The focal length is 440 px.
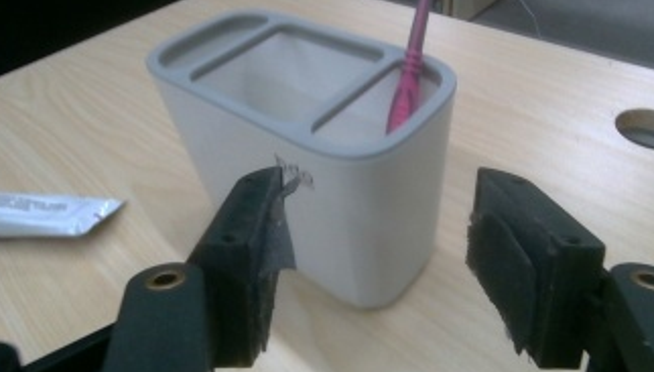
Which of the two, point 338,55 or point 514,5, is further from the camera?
point 514,5

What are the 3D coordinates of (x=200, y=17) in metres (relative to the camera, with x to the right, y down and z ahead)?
(-0.153, -0.204, 0.530)

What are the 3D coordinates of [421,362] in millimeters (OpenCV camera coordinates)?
(46, 85, 213)

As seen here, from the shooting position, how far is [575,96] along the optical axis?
34.6cm

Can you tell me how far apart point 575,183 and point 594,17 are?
1.816m

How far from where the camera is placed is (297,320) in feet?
0.774

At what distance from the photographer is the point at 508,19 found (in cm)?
175.6

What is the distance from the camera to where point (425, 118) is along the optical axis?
0.537 feet

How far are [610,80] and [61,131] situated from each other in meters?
0.470

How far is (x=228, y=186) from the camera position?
248 millimetres

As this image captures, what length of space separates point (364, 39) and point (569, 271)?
17.1cm

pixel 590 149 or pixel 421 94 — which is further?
pixel 590 149

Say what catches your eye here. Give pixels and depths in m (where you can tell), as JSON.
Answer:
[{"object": "pink toothbrush", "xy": [417, 23]}, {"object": "holder", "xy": [315, 149], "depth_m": 0.160}]

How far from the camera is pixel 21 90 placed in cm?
44.7

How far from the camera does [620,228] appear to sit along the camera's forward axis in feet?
0.831

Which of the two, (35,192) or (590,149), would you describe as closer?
(590,149)

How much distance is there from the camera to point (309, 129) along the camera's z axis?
0.554 feet

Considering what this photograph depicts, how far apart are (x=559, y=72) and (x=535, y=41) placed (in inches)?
2.29
